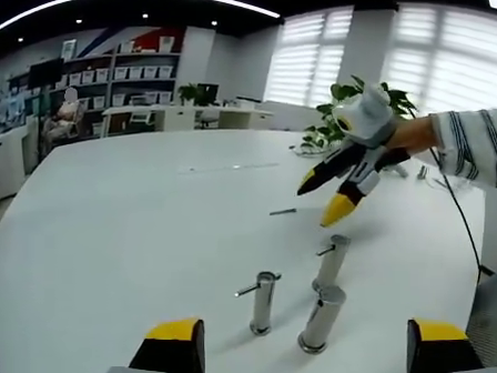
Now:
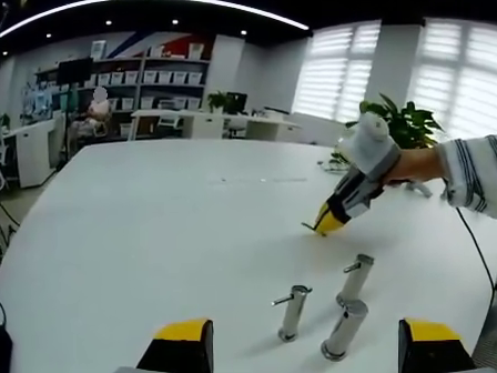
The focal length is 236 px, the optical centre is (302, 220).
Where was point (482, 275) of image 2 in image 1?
[467, 255]
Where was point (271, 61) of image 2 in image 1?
[242, 51]
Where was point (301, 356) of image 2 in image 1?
[277, 350]
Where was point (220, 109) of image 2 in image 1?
[191, 101]
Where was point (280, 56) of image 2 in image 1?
[251, 45]
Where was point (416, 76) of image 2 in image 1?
[390, 59]
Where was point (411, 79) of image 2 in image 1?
[384, 63]
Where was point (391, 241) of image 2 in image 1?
[368, 222]
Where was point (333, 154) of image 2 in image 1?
[305, 138]
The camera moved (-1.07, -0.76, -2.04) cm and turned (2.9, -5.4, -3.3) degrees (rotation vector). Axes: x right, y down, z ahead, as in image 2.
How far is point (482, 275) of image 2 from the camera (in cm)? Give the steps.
Same point in image 1: (467, 255)
Lens distortion: too large to triangulate
Depth by eye ≈ 38.7 cm
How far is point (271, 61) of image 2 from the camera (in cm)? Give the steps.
Same point in image 1: (242, 51)
Lens distortion: too large to triangulate
Depth by eye ≈ 457.6 cm
